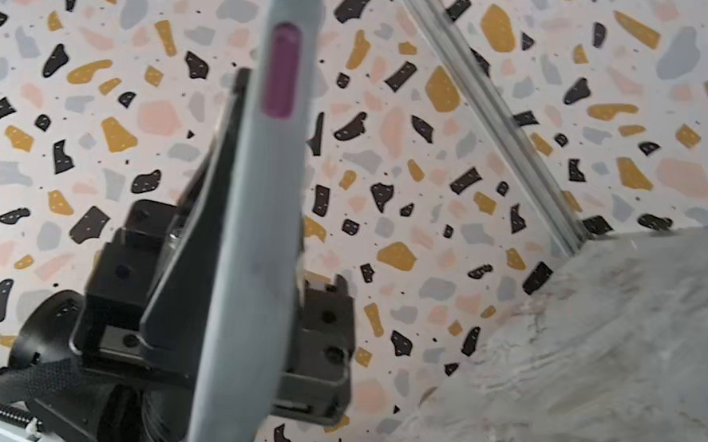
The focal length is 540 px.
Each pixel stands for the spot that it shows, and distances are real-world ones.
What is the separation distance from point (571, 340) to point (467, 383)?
0.451 feet

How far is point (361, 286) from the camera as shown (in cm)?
84.0

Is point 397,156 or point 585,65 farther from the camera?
point 397,156

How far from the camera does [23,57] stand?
70.8 centimetres

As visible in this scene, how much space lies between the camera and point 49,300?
259mm

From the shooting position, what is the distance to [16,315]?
2.172 feet

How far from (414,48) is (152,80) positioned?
0.41 metres

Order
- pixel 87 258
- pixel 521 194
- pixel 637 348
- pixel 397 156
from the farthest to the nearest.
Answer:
pixel 521 194 → pixel 397 156 → pixel 87 258 → pixel 637 348

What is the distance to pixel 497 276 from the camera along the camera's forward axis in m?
0.92

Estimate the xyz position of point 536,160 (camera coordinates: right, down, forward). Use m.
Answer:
(0.274, -0.082, 0.923)

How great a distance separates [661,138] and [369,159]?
0.37m

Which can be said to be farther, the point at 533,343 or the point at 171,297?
the point at 533,343

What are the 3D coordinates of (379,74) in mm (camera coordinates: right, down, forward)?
(30, -208, 879)

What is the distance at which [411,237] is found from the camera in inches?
34.43

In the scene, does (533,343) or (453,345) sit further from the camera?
(453,345)

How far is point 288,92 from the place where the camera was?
0.295 ft

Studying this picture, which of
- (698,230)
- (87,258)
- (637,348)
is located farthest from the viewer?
(698,230)

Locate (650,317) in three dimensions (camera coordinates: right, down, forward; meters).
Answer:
(0.317, 0.104, 0.657)

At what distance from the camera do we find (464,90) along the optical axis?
2.999 feet

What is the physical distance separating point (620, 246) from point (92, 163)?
0.75 meters

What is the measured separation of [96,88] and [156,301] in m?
0.69

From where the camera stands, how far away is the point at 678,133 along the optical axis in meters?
0.73

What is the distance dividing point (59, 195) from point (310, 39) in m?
0.73
